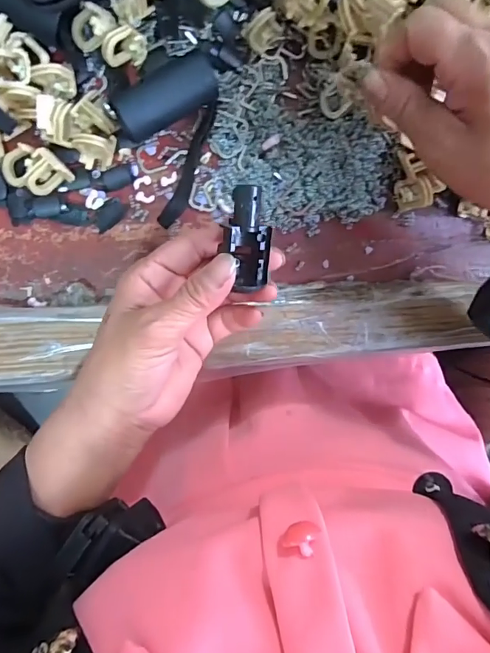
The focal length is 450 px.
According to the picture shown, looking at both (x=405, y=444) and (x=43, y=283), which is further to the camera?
(x=405, y=444)

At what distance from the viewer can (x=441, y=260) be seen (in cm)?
32.1

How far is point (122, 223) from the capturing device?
0.29 metres

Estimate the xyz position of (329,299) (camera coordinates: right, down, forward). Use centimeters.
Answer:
(5.6, -2.0, 30.0)

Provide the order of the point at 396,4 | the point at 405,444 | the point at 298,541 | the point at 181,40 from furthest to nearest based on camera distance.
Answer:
the point at 405,444 > the point at 181,40 > the point at 396,4 > the point at 298,541

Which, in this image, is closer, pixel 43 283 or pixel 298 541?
pixel 298 541

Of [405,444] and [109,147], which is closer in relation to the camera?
[109,147]

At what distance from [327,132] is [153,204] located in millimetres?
121

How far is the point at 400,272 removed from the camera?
0.32 meters

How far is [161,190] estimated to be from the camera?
0.935 ft

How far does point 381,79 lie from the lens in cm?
20.5

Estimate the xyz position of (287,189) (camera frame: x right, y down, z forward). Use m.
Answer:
(0.028, -0.091, 0.289)

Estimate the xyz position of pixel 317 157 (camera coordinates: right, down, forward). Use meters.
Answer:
(0.047, -0.110, 0.282)

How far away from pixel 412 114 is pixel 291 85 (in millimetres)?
113

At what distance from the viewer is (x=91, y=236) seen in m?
0.29

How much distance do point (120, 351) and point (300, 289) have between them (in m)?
0.13

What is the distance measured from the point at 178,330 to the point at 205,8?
205mm

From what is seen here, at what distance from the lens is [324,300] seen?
30.0 centimetres

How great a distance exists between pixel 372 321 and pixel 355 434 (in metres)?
0.08

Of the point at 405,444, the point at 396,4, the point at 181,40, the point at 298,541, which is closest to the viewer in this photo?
the point at 298,541

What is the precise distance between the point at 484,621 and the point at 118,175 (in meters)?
0.28

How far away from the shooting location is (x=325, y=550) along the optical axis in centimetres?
17.5

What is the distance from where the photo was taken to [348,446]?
0.31 meters
